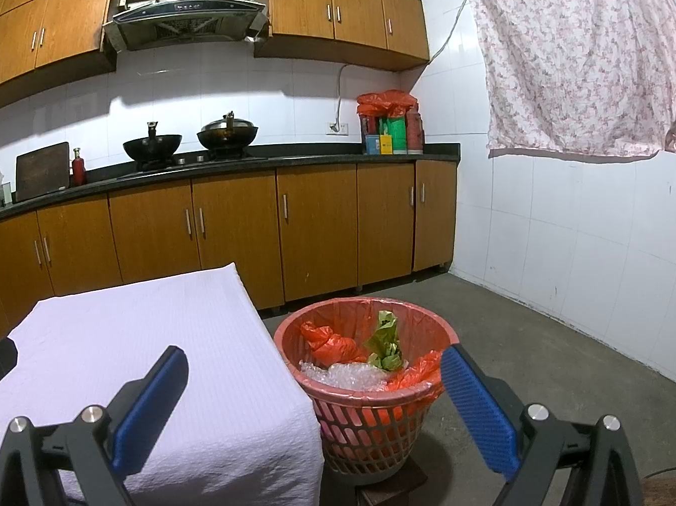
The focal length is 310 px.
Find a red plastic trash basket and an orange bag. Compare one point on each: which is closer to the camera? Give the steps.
Red plastic trash basket: at (371, 431), depth: about 35.9 cm
Orange bag: at (329, 347), depth: about 49.3 cm
Comparison: 35.9 < 49.3
Answer: red plastic trash basket
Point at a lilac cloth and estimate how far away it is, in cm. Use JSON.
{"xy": [235, 460], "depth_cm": 25.7}
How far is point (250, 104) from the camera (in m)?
1.684
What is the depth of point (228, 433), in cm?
27.2
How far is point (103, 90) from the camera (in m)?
1.282
